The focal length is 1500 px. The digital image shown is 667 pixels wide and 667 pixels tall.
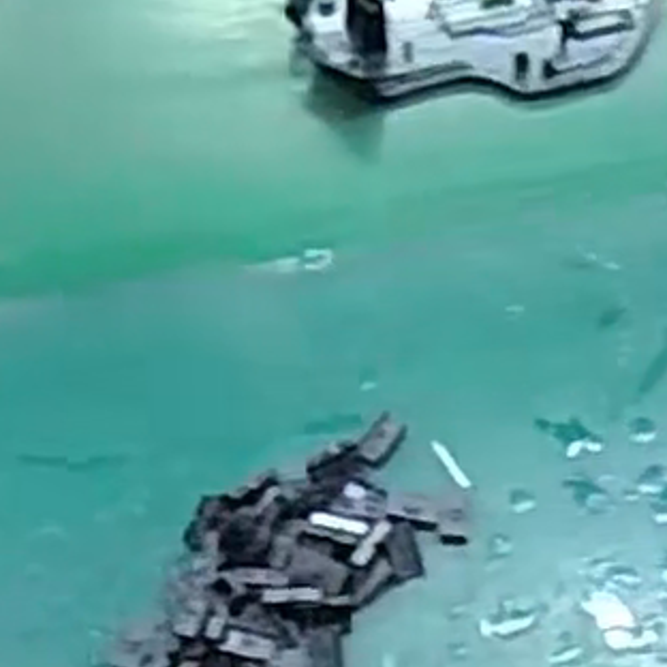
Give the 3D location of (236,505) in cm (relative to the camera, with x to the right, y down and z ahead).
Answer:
(-2.4, 4.3, 37.6)

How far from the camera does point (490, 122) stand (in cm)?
45.1

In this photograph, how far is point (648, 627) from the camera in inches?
14.23

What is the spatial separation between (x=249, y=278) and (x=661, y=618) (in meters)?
0.148

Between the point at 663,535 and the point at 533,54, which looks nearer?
the point at 663,535

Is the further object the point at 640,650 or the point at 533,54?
the point at 533,54

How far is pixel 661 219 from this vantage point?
42.3 centimetres

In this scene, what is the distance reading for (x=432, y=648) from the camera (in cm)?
36.0

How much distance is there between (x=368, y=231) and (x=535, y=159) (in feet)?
0.181

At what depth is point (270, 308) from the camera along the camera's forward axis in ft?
1.368

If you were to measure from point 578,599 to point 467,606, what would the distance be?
1.09 inches

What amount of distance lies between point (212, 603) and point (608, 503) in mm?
103

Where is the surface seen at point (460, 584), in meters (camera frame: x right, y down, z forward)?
(0.031, 0.062, 0.369)

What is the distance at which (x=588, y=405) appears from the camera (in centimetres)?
39.4

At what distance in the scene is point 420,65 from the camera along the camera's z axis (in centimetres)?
46.5

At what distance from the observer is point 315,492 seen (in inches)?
14.94

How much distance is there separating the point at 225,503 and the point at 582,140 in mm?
157

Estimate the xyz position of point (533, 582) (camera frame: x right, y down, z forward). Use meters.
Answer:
(0.050, 0.062, 0.369)

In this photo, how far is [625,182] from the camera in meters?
0.431

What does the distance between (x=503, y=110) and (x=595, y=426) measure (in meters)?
0.113

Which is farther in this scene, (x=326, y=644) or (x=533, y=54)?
(x=533, y=54)
